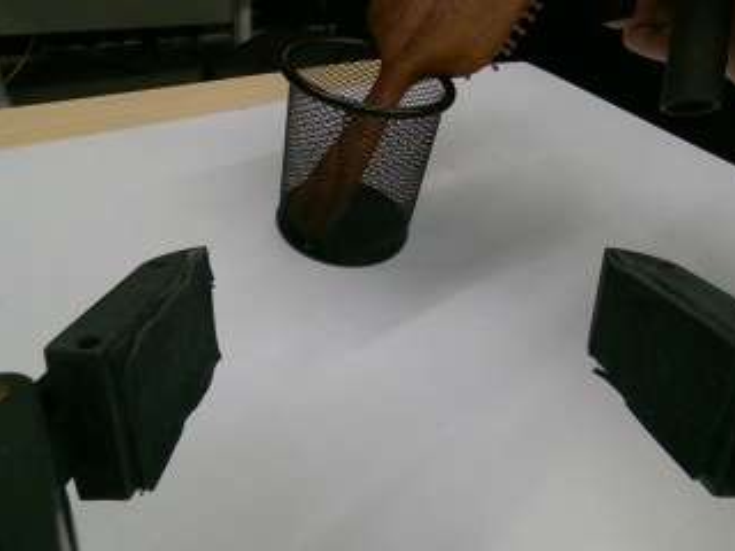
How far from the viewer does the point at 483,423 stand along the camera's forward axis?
22.8 centimetres

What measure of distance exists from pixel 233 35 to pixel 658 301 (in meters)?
1.858

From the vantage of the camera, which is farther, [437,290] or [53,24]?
[53,24]

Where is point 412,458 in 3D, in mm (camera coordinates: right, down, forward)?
(19, 77, 210)

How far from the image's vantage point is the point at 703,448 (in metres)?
0.075

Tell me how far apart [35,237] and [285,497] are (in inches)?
7.73

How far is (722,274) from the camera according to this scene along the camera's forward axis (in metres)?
0.348

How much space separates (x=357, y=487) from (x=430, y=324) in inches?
3.89

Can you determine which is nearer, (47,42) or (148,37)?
(47,42)

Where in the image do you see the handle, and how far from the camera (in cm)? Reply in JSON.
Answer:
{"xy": [345, 173], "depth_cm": 25.1}

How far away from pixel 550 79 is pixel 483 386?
0.475 metres

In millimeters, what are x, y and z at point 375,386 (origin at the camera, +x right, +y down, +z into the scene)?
(4, 52, 233)

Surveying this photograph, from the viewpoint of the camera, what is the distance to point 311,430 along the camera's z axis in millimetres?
212

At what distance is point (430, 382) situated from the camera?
0.787 feet

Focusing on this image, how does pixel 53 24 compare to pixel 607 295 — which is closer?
pixel 607 295

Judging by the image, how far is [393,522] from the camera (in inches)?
7.47

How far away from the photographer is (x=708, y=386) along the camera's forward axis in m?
0.073

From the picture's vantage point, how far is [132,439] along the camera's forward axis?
0.232 feet
